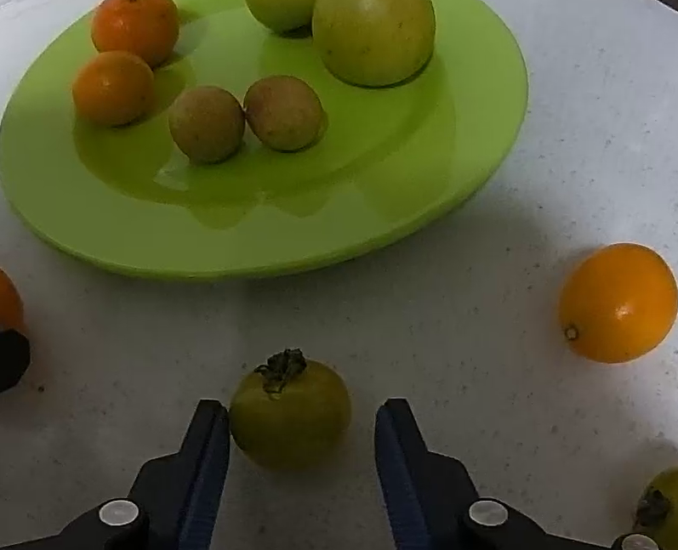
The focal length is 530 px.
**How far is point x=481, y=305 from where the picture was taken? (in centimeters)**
around 15.6 centimeters

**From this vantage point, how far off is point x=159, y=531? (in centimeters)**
around 7.7 centimeters

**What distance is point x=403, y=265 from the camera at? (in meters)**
around 0.164 meters

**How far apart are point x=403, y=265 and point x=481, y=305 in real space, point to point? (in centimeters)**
around 2.7 centimeters

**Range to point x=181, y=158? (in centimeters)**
around 18.7 centimeters

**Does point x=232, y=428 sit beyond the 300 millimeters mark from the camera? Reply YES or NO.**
NO

